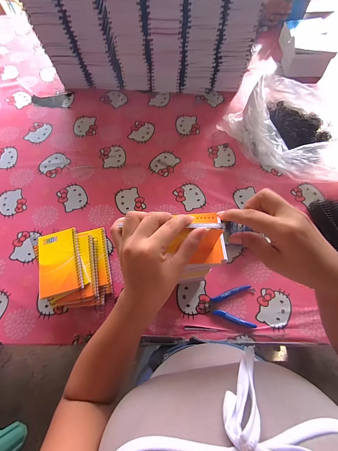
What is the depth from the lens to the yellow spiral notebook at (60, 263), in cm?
45.2
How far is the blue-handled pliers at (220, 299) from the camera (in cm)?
48.9
